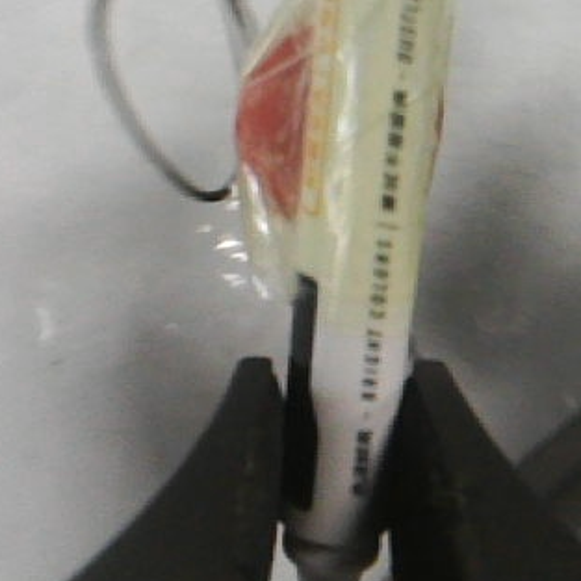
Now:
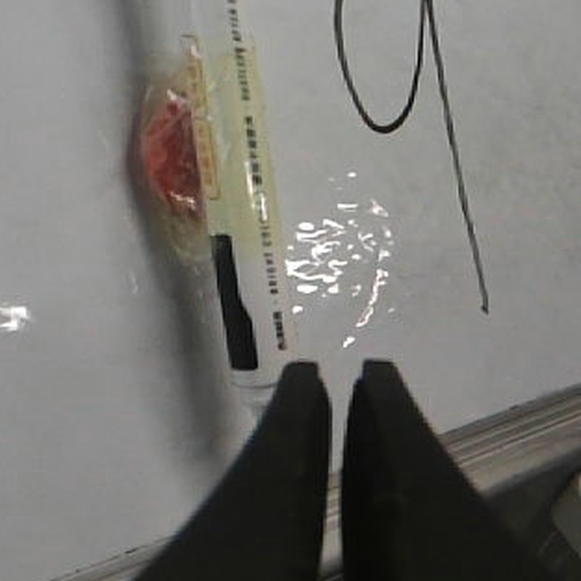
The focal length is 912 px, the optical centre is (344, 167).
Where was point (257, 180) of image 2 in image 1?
moved
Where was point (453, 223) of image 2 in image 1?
hidden
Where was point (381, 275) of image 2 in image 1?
hidden
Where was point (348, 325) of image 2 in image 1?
hidden
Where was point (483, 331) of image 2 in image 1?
hidden
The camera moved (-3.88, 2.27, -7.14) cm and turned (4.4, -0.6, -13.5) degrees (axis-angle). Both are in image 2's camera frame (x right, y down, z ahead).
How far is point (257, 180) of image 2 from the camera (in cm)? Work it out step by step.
In image 1: it moved, so can't triangulate
Depth by eye ~ 19.2 cm
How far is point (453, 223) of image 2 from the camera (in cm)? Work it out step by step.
In image 1: hidden, so can't triangulate
Depth by eye ~ 27.5 cm
